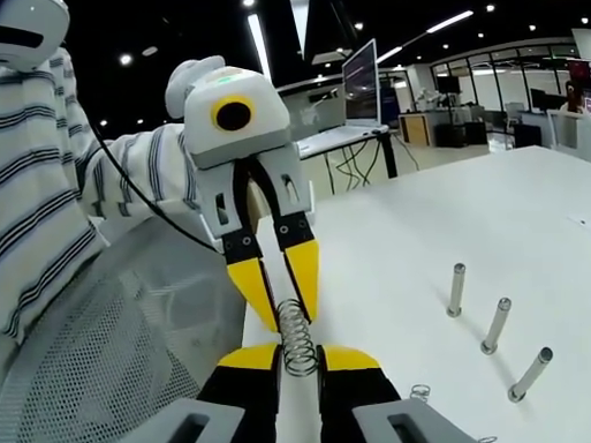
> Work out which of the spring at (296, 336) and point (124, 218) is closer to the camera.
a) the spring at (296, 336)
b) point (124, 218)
a
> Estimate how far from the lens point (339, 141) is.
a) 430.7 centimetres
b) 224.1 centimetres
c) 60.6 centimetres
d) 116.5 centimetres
c
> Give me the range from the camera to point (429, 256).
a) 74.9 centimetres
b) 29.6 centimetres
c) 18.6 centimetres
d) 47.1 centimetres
b
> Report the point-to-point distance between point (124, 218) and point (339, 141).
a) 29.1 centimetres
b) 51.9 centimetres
b
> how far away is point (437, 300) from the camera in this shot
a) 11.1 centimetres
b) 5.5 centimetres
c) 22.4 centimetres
c
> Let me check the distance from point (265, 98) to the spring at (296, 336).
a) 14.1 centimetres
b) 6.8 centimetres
a
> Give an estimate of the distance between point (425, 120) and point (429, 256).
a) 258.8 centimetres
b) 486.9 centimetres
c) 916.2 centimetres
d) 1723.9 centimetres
b
